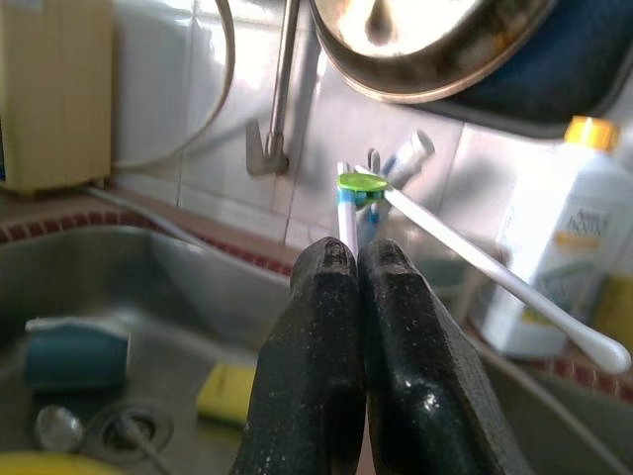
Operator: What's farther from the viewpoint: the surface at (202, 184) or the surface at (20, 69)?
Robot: surface at (202, 184)
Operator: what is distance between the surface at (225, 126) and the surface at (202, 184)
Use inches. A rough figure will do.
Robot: 4
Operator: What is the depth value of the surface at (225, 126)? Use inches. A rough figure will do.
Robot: 22
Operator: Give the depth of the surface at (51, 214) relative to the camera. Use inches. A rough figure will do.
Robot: 19
